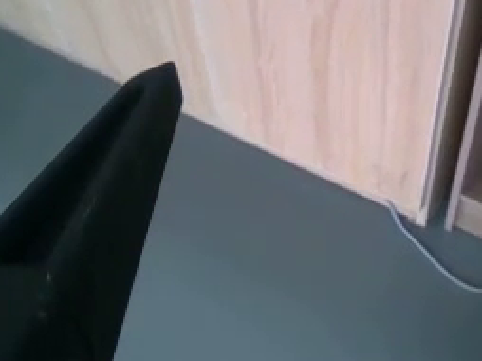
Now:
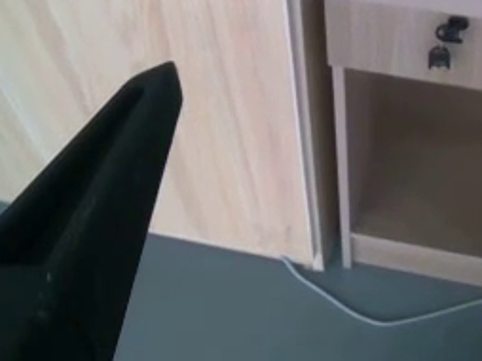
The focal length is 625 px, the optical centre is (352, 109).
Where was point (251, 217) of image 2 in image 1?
[373, 156]
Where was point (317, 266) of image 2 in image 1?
[420, 221]
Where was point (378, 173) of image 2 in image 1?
out of view
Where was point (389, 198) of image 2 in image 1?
out of view
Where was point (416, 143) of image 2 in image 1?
out of view
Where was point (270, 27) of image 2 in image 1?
out of view
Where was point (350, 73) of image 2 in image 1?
out of view
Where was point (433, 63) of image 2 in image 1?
out of view
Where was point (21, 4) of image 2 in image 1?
out of view
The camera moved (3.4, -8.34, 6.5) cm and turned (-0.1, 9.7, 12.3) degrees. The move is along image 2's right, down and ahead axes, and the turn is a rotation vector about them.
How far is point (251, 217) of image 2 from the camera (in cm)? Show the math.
In image 1: (373, 156)
Lens distortion: small
Without the rotation = (373, 156) rotated by (0.1, -9.7, -12.3) degrees = (277, 161)
Parallax in y = 161 − 217 = -56 px
Pixels from centre = 161 − 109 = 52 px
Depth = (focal length × move down − pixels from centre × move ahead) ÷ parallax = (625 × (-8.34) − 52 × 6.5) ÷ (-56) = (-5212.5 − 338) ÷ (-56) = -5550.5 ÷ (-56) = 99.1 cm
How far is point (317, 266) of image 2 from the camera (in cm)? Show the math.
In image 1: (420, 221)
Lens distortion: small
Without the rotation = (420, 221) rotated by (0.1, -9.7, -12.3) degrees = (337, 213)
Parallax in y = 213 − 266 = -53 px
Pixels from centre = 213 − 109 = 104 px
Depth = (focal length × move down − pixels from centre × move ahead) ÷ parallax = (625 × (-8.34) − 104 × 6.5) ÷ (-53) = (-5212.5 − 676) ÷ (-53) = -5888.5 ÷ (-53) = 111.1 cm
